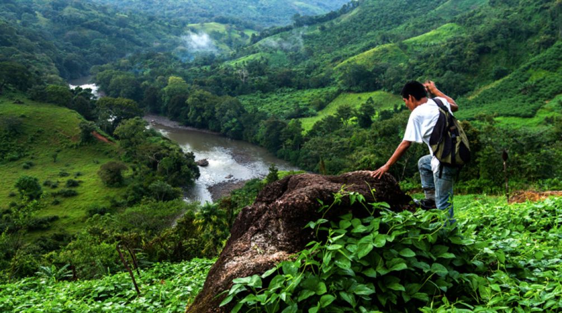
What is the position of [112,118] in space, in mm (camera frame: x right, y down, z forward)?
(-25435, -5746, 55188)

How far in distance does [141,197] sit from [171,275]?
1234 inches

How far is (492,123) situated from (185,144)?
40.6m

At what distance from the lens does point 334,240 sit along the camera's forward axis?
107 inches

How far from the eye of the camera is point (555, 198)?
224 inches

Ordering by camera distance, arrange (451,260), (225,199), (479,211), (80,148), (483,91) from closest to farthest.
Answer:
(451,260) → (479,211) → (225,199) → (80,148) → (483,91)

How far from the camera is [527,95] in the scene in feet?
162

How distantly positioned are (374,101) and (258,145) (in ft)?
72.0

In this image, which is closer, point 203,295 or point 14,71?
point 203,295

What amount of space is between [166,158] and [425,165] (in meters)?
38.8

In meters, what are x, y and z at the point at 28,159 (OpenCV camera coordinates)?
(-28.85, 0.38, 41.69)

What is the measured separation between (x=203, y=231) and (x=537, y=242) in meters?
17.9

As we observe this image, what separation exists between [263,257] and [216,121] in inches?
2305

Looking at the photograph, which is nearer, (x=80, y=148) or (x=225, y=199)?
(x=225, y=199)

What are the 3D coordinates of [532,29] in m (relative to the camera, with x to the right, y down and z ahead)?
(41.90, -21.23, 60.81)

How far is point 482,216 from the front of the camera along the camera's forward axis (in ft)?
17.7

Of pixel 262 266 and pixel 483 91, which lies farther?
pixel 483 91

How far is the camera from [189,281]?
16.3 feet

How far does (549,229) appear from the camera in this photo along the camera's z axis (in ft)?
15.3

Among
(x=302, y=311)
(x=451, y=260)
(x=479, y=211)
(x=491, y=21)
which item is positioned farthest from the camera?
(x=491, y=21)

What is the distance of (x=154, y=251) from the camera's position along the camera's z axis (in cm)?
1449

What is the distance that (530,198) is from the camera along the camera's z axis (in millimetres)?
10461

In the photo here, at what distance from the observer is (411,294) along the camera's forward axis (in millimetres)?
2557
